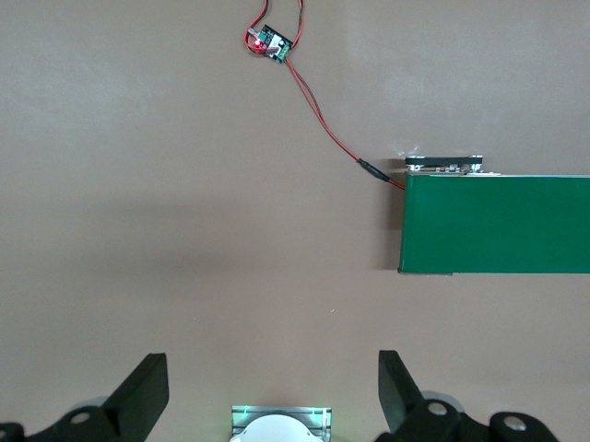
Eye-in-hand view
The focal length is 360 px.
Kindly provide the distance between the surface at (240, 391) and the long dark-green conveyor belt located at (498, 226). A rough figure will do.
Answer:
54 cm.
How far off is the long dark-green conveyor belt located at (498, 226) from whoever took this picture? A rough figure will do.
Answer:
53 cm.
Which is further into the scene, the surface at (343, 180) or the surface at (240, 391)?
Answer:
The surface at (240, 391).
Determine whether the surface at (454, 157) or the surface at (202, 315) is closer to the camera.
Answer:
The surface at (454, 157).
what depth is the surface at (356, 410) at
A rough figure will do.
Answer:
70 cm.
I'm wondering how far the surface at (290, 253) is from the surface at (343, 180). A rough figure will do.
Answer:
15 cm.
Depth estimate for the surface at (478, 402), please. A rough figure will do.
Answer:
69 cm.
